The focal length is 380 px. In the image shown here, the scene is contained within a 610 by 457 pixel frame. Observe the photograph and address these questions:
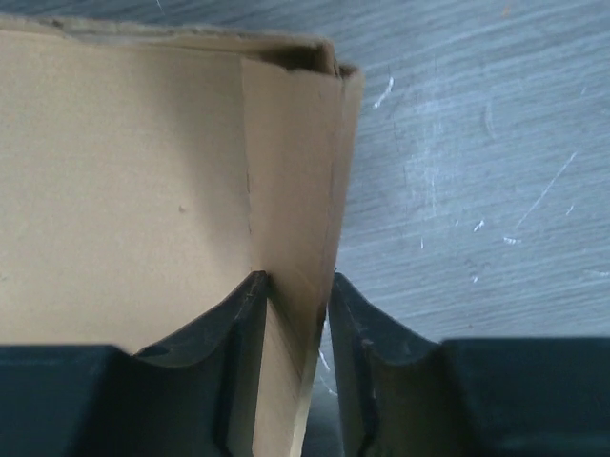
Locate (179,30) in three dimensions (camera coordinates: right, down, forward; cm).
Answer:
(-4.2, -7.1, 13.0)

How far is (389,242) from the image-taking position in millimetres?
169

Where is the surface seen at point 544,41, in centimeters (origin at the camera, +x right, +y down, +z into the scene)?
(8.7, -6.8, 13.2)

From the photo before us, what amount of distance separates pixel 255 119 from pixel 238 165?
0.02m

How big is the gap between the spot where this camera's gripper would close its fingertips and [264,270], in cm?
1.7

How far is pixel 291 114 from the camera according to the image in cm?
11.6

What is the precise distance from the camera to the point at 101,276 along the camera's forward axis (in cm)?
17.5

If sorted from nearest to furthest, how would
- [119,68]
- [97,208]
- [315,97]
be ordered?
[315,97]
[119,68]
[97,208]

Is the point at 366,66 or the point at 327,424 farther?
the point at 327,424

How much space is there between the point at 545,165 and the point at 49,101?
197 millimetres

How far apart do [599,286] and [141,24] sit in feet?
0.75

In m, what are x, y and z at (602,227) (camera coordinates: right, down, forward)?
(0.135, -0.003, 0.165)

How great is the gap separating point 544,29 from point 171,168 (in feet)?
0.48

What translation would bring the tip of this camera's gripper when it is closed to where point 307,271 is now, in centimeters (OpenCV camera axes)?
(0.5, -0.5, -2.3)

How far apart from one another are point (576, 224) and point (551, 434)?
17.1cm

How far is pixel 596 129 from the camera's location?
146mm

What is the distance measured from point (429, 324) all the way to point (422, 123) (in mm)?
102

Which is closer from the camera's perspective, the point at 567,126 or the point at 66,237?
the point at 567,126

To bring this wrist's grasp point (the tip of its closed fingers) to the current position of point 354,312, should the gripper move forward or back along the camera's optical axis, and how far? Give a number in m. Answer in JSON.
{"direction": "back", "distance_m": 0.051}

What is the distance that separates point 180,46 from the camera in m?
0.13

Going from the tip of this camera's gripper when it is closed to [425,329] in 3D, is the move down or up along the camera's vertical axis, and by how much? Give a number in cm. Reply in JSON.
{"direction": "down", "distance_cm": 3.2}

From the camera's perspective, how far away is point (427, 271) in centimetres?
17.6

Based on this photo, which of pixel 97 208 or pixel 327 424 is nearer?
pixel 97 208

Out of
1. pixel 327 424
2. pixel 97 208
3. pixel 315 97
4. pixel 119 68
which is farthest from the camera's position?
pixel 327 424

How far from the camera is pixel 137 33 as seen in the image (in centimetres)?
13.0

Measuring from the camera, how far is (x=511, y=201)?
0.16 metres

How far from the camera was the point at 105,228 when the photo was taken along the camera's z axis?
0.539ft
